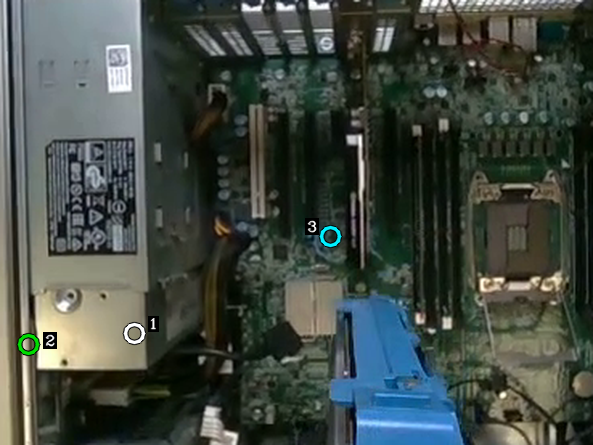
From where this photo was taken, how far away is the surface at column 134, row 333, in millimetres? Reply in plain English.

The depth of the surface at column 134, row 333 is 358 mm.

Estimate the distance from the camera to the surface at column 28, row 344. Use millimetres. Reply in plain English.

The surface at column 28, row 344 sits 357 mm from the camera.

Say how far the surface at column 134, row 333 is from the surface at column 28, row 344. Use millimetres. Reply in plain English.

From the surface at column 134, row 333 to the surface at column 28, row 344 it is 58 mm.

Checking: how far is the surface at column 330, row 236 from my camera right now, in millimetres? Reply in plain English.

In camera coordinates, the surface at column 330, row 236 has a depth of 493 mm.

